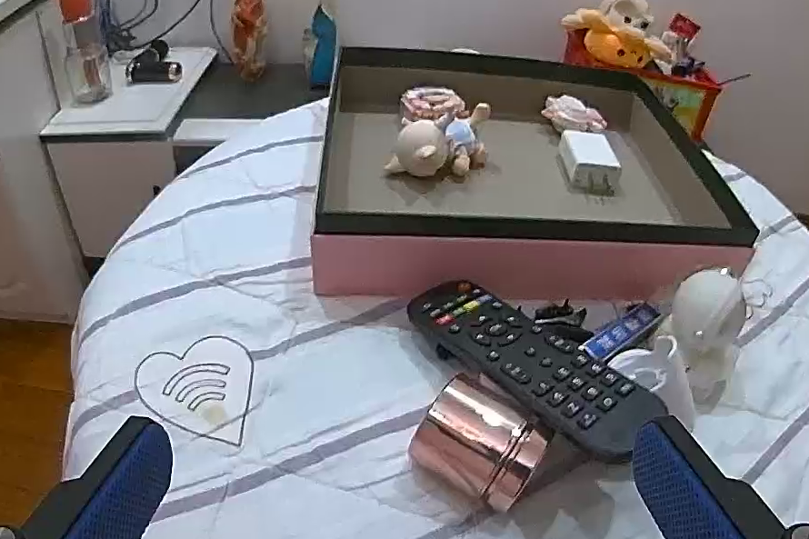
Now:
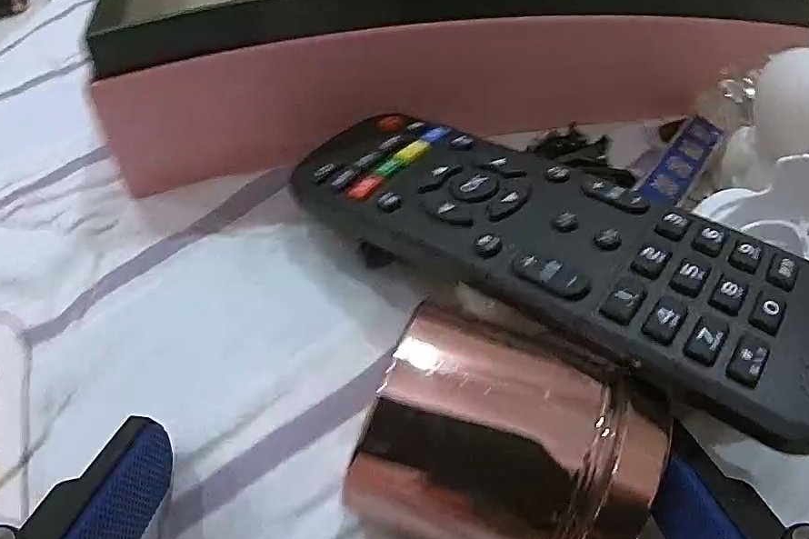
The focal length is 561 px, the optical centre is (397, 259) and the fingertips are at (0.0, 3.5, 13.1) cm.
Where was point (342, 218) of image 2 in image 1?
[430, 332]
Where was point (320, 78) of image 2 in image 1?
[432, 258]
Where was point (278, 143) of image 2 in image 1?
[403, 284]
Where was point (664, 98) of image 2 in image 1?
[634, 289]
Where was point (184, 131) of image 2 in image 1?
[354, 269]
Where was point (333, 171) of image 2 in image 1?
[430, 308]
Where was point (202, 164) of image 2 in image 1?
[359, 287]
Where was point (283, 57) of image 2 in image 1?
[416, 246]
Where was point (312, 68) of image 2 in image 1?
[429, 253]
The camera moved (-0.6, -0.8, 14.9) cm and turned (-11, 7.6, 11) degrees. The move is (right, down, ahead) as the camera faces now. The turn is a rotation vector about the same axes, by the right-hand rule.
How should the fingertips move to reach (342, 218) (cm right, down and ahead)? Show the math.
Match in image 1: (430, 332)
Lens distortion: too large to triangulate
Estimated depth ≈ 13.7 cm
Right of the camera = (x − centre x) × depth / focal length = (342 − 397) × 13.7 / 561 = -1.3 cm
Down from the camera = (y − centre y) × depth / focal length = (218 − 259) × 13.7 / 561 = -1.0 cm
Offset = (right, down, depth) − fingertips = (-1.3, -1.0, 13.7) − (0.0, 3.5, 13.1) = (-1.3, -4.5, 0.6) cm
Between the fingers? no
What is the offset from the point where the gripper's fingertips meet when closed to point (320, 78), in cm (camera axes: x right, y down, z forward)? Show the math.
Match in image 1: (432, 258)
Lens distortion: too large to triangulate
Estimated depth ≈ 15.2 cm
Right of the camera ≈ -2.2 cm
Down from the camera ≈ -5.1 cm
Offset = (right, down, depth) − fingertips = (-2.2, -5.1, 15.2) − (0.0, 3.5, 13.1) = (-2.2, -8.6, 2.1) cm
Between the fingers? no
